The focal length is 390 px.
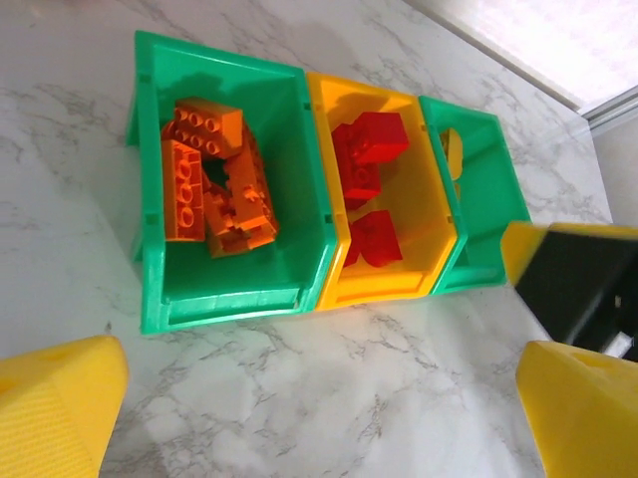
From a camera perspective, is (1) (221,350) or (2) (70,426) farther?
(1) (221,350)

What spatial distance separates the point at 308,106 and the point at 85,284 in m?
0.197

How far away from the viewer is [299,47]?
41.5cm

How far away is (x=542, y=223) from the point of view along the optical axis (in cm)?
55.6

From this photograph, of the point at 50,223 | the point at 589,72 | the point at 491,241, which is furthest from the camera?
the point at 589,72

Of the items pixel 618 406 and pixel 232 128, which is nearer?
pixel 618 406

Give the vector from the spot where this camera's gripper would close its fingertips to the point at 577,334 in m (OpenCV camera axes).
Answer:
(0.118, 0.015, 0.082)

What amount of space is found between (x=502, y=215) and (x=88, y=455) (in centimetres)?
41.5

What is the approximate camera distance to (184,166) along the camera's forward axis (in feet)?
0.854

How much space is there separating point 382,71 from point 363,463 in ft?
1.376

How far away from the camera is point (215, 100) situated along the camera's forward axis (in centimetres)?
29.3

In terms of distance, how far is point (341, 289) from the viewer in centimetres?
29.6

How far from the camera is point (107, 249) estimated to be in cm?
26.3

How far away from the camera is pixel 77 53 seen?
0.961 feet

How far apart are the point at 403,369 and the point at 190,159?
25.6 centimetres

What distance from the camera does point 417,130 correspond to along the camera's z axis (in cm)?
34.9

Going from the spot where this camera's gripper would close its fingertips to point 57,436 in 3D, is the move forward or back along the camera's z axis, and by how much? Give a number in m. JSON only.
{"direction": "back", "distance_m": 0.025}

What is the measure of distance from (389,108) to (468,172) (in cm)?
14.8

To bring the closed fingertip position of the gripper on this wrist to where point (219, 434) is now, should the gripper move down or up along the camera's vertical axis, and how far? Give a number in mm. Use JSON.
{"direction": "down", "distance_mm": 104}

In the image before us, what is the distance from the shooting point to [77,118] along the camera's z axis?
279 millimetres

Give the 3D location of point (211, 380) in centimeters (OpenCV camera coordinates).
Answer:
(-7.4, 10.0, 27.2)

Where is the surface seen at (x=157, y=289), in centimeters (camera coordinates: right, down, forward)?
(-9.0, 2.9, 21.8)

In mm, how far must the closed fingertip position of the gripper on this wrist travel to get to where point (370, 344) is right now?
264

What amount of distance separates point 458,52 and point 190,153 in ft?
1.592

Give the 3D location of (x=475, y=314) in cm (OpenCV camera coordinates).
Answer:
(17.3, 8.4, 42.6)

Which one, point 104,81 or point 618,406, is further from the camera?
point 104,81

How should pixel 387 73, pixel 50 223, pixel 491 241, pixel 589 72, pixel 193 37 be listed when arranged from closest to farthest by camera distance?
pixel 50 223, pixel 193 37, pixel 491 241, pixel 387 73, pixel 589 72
